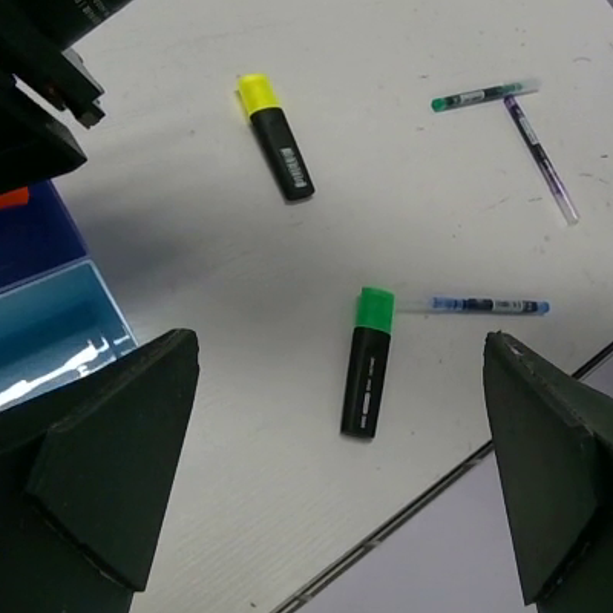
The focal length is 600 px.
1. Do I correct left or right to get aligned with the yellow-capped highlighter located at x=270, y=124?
left
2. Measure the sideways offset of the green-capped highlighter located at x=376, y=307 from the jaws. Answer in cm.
right 1.6 cm
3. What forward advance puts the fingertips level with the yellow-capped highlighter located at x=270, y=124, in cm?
about 29.3 cm
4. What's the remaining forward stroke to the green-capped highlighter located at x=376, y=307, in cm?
about 17.3 cm
